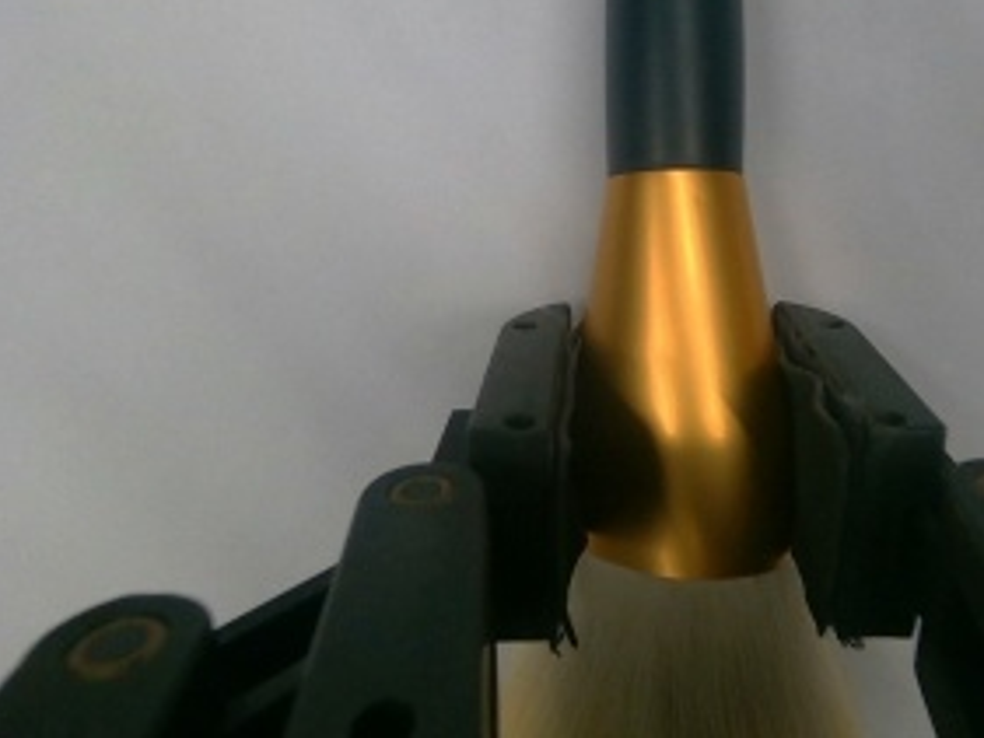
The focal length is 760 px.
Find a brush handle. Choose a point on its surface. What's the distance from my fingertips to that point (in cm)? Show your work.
Where the fingertips would meet: pixel (667, 377), depth ≈ 11.2 cm
Brush handle: pixel (674, 64), depth ≈ 7.6 cm
Ahead = object depth − fingertip depth = 7.6 − 11.2 = -3.6 cm
Right of the fingertips ≈ -0.2 cm
Down from the fingertips ≈ -3.4 cm
Distance = √(ahead² + right² + down²) = √((-3.6)² + (-0.2)² + (-3.4)²) = 5.0 cm
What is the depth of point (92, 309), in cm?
10.6
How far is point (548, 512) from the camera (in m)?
0.069
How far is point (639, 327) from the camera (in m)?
0.076
